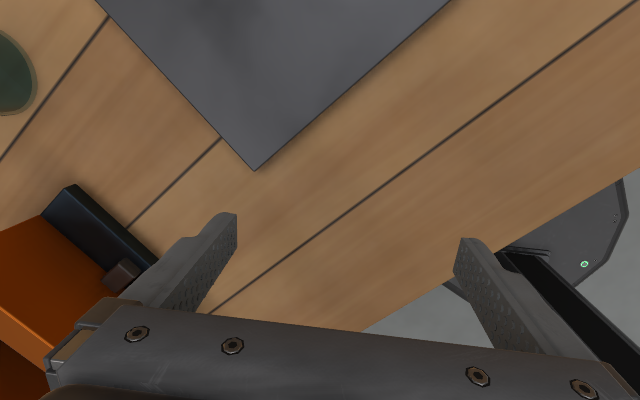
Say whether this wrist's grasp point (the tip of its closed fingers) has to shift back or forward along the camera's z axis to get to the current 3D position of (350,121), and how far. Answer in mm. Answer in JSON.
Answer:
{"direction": "forward", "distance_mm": 95}

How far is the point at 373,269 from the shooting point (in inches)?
11.97

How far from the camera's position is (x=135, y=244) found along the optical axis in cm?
30.6

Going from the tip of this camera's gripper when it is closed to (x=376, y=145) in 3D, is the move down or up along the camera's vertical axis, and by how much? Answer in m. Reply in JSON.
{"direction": "up", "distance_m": 0.066}

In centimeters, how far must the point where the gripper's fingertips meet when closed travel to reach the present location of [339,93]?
13.1

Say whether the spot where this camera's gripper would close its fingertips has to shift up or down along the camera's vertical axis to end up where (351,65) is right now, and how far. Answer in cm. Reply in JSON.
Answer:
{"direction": "up", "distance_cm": 12.1}

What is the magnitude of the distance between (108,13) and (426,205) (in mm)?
290

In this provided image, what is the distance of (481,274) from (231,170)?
0.705 feet

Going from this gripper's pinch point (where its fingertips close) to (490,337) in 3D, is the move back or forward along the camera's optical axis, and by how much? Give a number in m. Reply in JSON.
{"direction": "back", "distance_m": 0.044}

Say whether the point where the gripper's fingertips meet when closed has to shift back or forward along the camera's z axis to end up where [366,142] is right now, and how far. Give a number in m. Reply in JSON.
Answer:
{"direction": "forward", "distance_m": 0.100}

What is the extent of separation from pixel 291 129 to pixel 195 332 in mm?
205

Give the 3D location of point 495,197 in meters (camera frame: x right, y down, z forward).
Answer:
(0.149, -0.002, 0.270)

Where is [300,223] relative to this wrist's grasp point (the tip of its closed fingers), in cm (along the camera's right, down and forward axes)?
(-3.1, 0.0, 13.1)

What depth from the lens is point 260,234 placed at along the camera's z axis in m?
0.300

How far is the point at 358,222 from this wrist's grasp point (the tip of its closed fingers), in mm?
128

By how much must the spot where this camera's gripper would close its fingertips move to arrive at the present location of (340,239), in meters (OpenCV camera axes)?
(0.006, 0.015, 0.134)

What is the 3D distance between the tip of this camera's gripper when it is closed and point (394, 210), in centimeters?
13.1

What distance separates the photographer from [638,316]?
1.184 meters

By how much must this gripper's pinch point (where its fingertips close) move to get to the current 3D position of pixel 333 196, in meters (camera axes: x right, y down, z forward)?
(-0.001, -0.025, 0.119)

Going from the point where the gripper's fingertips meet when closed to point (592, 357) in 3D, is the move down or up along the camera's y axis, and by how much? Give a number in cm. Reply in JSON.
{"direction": "down", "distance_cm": 2.2}
